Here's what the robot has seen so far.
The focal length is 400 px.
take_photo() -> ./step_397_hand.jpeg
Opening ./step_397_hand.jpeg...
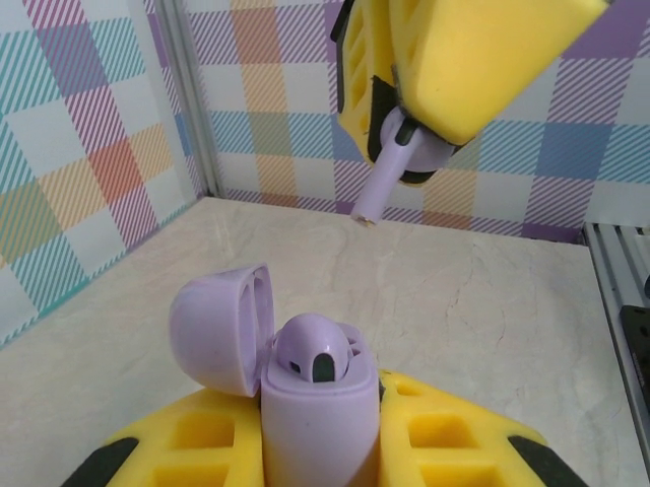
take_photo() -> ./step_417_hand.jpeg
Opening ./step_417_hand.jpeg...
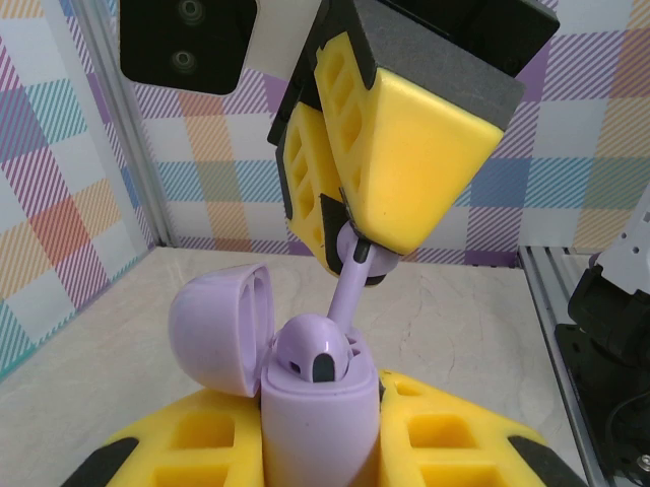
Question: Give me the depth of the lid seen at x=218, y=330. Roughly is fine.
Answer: ~6 cm

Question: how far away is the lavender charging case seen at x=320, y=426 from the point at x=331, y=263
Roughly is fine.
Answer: ~5 cm

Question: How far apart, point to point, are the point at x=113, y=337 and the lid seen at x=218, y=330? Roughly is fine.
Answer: ~63 cm

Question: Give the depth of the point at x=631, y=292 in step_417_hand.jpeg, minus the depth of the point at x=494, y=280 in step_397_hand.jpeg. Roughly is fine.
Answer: -21 cm

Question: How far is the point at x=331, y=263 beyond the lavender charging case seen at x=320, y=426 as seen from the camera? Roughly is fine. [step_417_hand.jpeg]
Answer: ~5 cm

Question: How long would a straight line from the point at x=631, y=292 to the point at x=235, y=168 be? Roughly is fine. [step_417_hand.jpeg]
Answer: ~65 cm

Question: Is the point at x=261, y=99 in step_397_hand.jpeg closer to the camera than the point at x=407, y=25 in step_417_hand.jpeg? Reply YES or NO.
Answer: NO

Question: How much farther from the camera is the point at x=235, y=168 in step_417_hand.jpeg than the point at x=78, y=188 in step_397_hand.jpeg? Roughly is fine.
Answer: 17 cm

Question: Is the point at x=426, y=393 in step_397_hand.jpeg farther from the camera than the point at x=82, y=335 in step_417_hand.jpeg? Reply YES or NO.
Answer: NO

